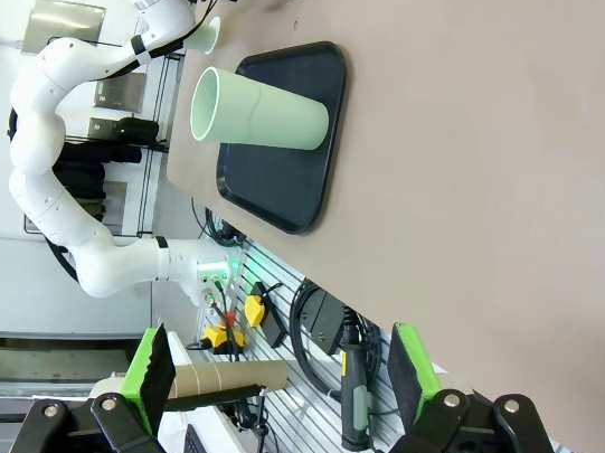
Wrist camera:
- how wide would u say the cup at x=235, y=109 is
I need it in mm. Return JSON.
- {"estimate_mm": 73}
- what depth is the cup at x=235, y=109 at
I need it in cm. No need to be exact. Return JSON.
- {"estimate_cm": 43}
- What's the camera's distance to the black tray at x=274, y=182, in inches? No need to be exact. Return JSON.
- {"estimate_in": 24}
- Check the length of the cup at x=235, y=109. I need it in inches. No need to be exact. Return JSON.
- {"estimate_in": 7}
